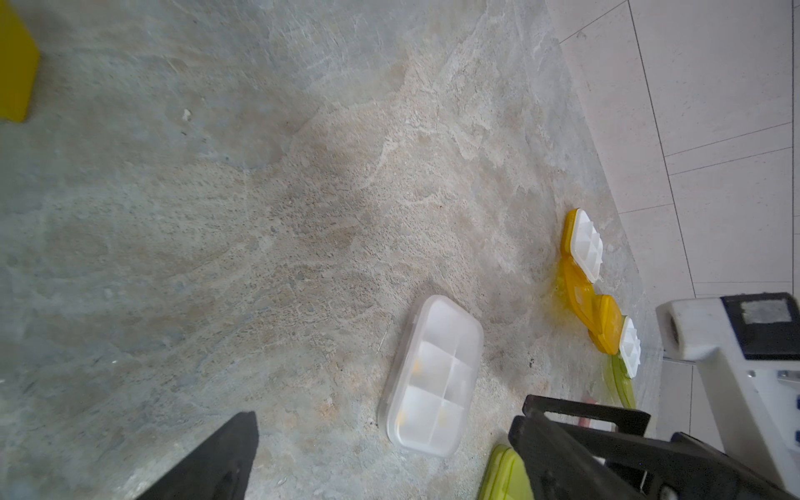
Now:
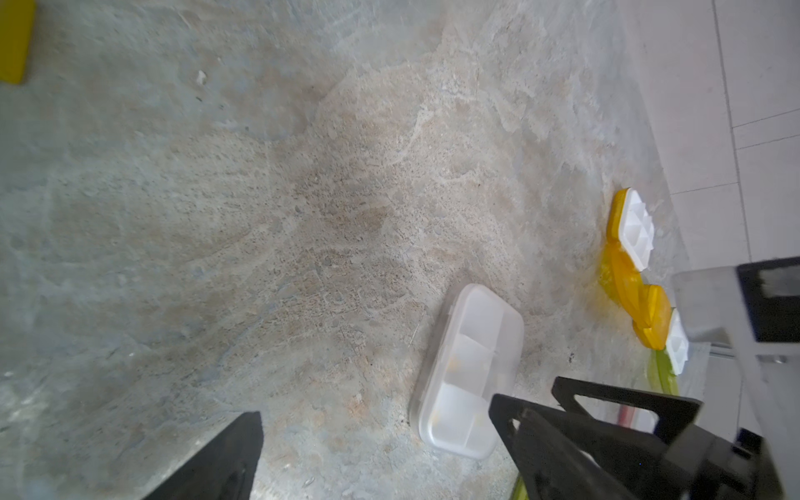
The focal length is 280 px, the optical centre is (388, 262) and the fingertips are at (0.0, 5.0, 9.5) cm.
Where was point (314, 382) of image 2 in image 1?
[287, 387]
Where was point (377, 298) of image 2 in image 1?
[347, 309]
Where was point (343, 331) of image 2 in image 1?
[315, 339]
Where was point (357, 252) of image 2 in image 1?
[328, 267]
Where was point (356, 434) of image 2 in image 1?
[327, 436]
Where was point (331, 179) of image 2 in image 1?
[304, 202]
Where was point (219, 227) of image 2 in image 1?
[200, 246]
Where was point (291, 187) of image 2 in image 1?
[266, 209]
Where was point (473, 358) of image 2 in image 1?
[436, 363]
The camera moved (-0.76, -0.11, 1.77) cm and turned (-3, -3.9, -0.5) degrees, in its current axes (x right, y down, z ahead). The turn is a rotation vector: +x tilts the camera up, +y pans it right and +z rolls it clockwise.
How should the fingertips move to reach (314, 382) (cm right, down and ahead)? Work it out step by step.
Match in image 1: (287, 387)
Lens distortion: small, but non-square pixels can throw off triangulation
Estimated depth ≈ 13.3 cm
Right of the camera ≈ -3.5 cm
Down from the camera ≈ 5.3 cm
From the fingertips = (right, down, depth) - fingertips = (-3.5, 5.3, 13.3) - (0.0, 5.0, 9.5) = (-3.5, 0.3, 3.8) cm
Would the fingertips close on that exact spot? no
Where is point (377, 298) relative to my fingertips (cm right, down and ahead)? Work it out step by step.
Match in image 1: (347, 309)
Lens distortion: small
Corrected for the turn = (347, 309) rotated by (3, 3.9, 0.5) degrees = (366, 293)
Parallax in x = 366 - 377 = -11 px
Pixels from centre = 366 - 388 = -22 px
Depth = (focal length * move right - pixels from centre * move ahead) / parallax = (280 * (-0.76) - (-22) * 1.77) / (-11) = (-212.8 - (-38.94)) / (-11) = -173.86 / (-11) = 15.8 cm
Right of the camera = (x - centre x) * depth / focal length = (377 - 388) * 15.8 / 280 = -0.6 cm
Down from the camera = (y - centre y) * depth / focal length = (298 - 262) * 15.8 / 280 = 2.0 cm
From the fingertips = (right, down, depth) - fingertips = (-0.6, 2.0, 15.8) - (0.0, 5.0, 9.5) = (-0.6, -3.0, 6.3) cm
Would the fingertips close on that exact spot? no
